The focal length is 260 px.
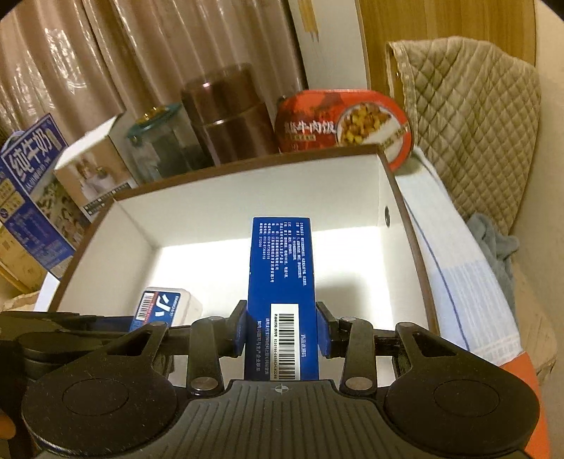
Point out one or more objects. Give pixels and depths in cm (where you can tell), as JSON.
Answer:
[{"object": "floss case", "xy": [160, 309], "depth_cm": 19.8}, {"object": "box", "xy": [384, 198]}]

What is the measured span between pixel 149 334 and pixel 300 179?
22.2 cm

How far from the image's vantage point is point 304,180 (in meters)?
0.267

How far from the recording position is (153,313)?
0.647 feet

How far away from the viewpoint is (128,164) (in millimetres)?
365

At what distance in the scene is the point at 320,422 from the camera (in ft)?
0.149

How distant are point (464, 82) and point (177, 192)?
0.507 metres

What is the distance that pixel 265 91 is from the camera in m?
1.130

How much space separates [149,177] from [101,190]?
0.092 metres

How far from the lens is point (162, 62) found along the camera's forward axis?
94.7 cm

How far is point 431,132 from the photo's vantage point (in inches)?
15.51

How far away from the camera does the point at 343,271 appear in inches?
11.29

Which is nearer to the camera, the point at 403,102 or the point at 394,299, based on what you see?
the point at 394,299

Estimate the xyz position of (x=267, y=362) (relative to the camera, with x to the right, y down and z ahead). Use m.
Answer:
(-0.006, 0.053, 0.110)

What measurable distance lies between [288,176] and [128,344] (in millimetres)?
226

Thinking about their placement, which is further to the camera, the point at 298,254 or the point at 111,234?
the point at 111,234

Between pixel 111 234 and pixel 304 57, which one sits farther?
pixel 304 57

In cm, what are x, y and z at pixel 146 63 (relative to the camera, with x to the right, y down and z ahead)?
(-63.0, -84.3, 89.2)
